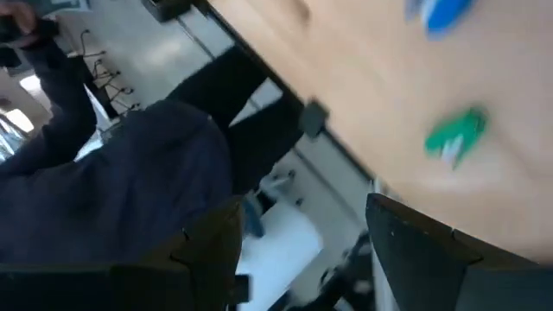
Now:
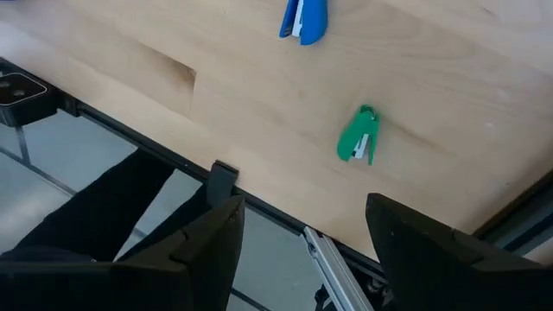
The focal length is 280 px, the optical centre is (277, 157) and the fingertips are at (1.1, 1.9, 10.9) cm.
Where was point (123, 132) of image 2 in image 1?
[233, 34]
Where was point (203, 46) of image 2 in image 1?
out of view
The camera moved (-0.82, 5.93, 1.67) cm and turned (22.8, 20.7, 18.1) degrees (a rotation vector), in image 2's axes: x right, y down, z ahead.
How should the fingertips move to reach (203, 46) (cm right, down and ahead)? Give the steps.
Match in image 1: out of view, so can't triangulate
Estimated depth ≈ 21.0 cm
Right of the camera = (x − centre x) × depth / focal length = (203 − 277) × 21.0 / 280 = -5.5 cm
Down from the camera = (y − centre y) × depth / focal length = (46 − 157) × 21.0 / 280 = -8.3 cm
From the fingertips = (right, down, depth) − fingertips = (-5.5, -8.3, 21.0) − (1.1, 1.9, 10.9) = (-6.6, -10.2, 10.1) cm
Between the fingers? no
